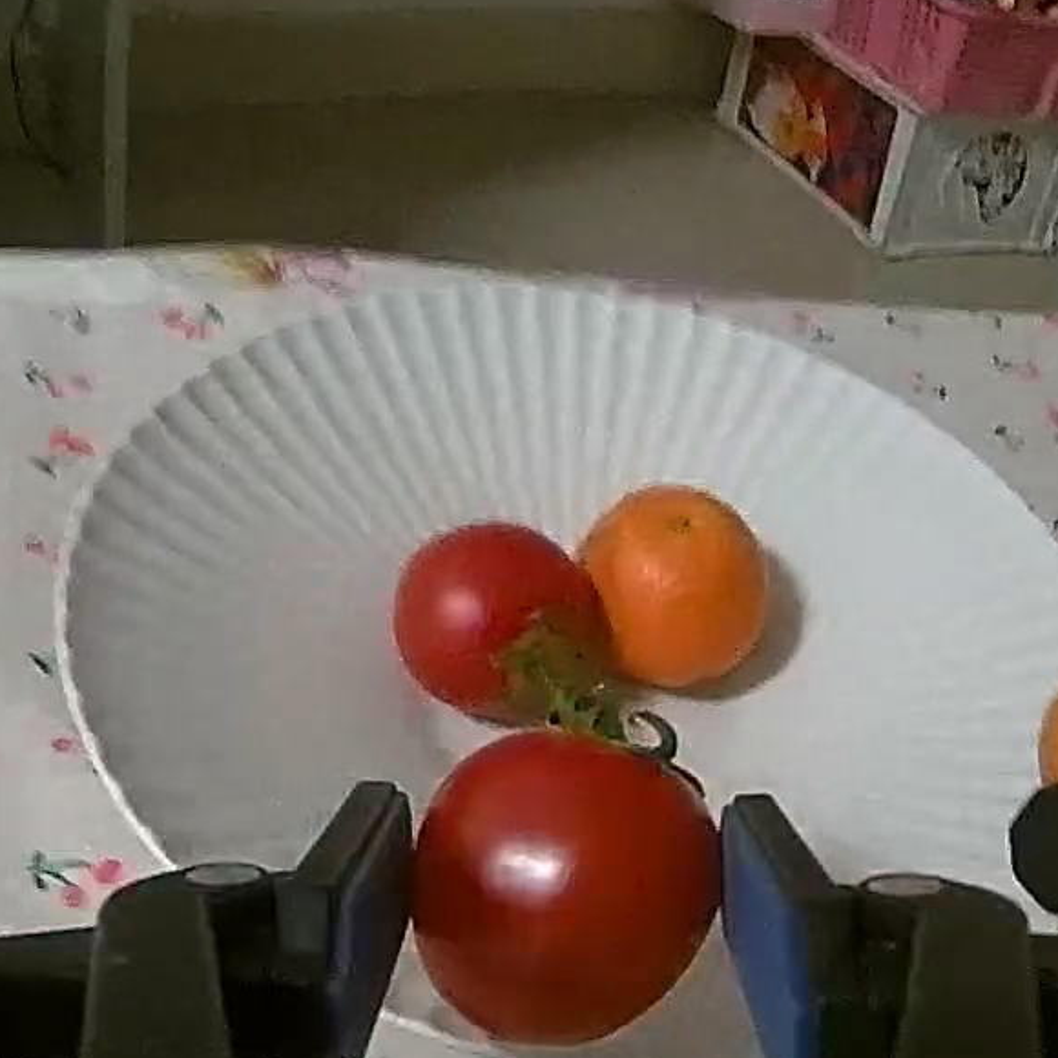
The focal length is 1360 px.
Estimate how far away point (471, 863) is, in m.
0.139
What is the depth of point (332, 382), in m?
0.307
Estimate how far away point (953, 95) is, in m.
1.135
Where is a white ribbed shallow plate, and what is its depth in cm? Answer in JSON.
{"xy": [254, 522], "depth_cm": 27.7}
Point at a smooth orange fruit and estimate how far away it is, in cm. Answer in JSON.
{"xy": [679, 571], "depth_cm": 27.1}
